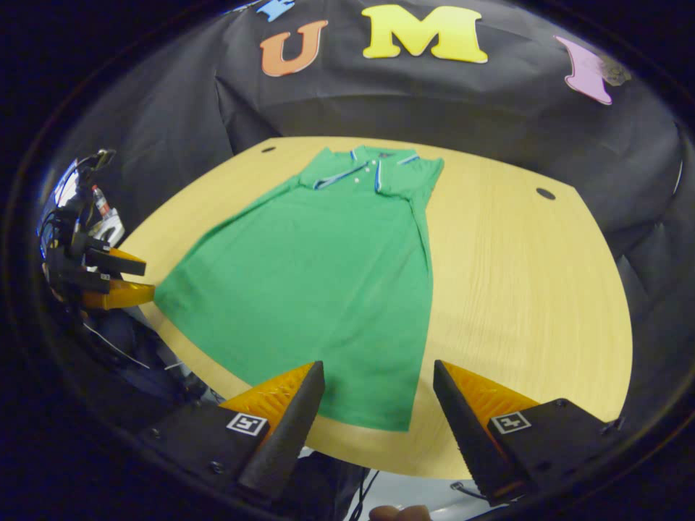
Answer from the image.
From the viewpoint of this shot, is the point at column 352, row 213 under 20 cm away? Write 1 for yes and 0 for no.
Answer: 0
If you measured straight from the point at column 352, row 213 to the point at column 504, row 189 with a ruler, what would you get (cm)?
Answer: roughly 34.7 cm
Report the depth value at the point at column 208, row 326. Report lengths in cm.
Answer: About 24.1 cm.
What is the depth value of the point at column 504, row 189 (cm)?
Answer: That's 40.4 cm.
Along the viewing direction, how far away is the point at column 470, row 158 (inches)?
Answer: 20.8 in.
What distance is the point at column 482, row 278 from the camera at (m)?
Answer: Looks like 0.255 m.
